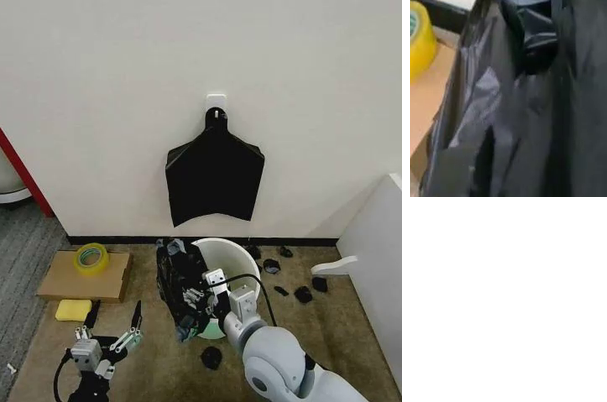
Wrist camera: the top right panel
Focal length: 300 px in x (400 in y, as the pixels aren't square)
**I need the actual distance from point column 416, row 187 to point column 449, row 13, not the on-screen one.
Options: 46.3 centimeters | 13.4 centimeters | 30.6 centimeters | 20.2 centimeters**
30.6 centimeters

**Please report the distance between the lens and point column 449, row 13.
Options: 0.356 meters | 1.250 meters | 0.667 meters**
0.667 meters

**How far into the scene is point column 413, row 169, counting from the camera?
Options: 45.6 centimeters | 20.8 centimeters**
45.6 centimeters

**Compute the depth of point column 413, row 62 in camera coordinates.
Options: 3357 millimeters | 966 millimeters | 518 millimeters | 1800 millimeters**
518 millimeters

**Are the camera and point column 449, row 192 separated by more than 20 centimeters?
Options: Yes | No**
No

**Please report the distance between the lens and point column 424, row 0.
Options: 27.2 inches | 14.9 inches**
27.2 inches

